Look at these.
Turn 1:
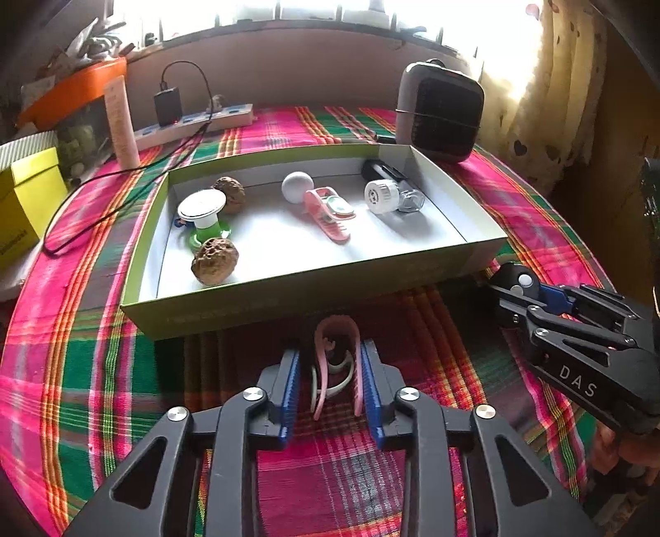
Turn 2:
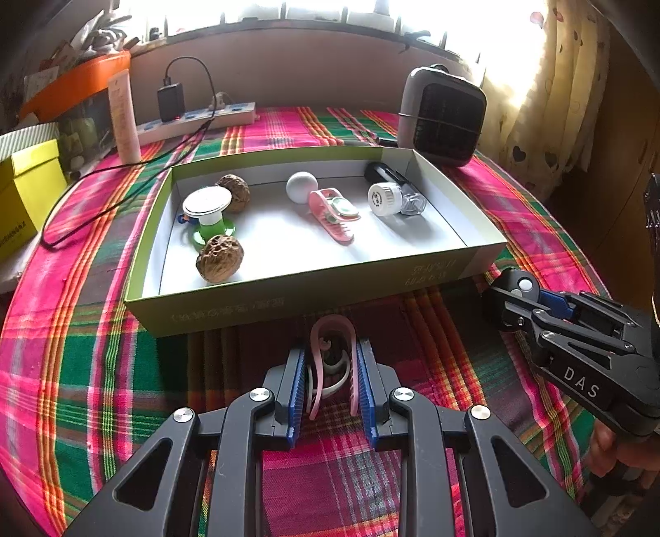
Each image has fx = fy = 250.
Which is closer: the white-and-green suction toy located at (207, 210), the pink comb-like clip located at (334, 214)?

the white-and-green suction toy

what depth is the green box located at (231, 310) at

roughly 11.7cm

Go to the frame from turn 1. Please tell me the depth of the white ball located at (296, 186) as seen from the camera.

roughly 19.0cm

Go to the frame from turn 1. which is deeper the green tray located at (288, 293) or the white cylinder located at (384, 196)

the white cylinder

